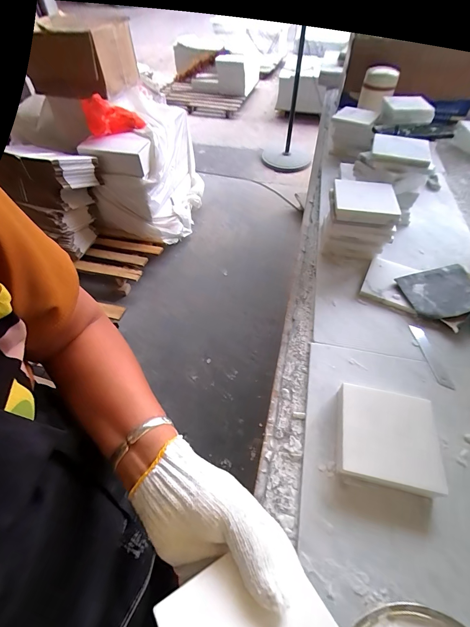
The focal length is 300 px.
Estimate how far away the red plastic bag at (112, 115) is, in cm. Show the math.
Endpoints: (85, 121), (144, 121)
True span ≈ 28.3 cm
Span in pixels = 144 − 85 = 59 px
Distance from the camera = focal length × true span ÷ span in pixels = 300 × 28.3 ÷ 59 = 143.9 cm
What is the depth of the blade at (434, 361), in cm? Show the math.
Endpoints: (414, 326), (448, 388)
True span ≈ 10.2 cm
Span in pixels = √((448 − 414)² + (388 − 326)²) = 71 px
Distance from the camera = focal length × true span ÷ span in pixels = 300 × 10.2 ÷ 71 = 43.1 cm
